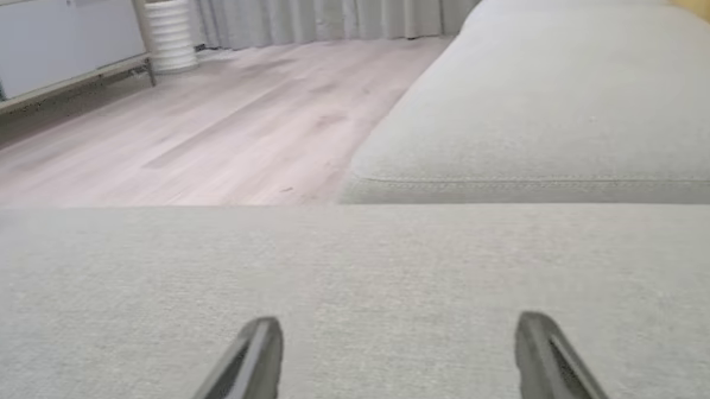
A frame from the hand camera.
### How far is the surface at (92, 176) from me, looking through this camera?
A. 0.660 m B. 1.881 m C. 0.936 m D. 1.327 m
B

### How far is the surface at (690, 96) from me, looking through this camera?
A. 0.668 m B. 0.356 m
A

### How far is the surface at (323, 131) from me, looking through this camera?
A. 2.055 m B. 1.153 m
A

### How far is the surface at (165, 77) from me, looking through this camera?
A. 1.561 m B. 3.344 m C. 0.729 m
B

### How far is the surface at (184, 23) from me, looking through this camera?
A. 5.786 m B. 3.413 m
B

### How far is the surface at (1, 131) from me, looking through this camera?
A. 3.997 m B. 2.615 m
B

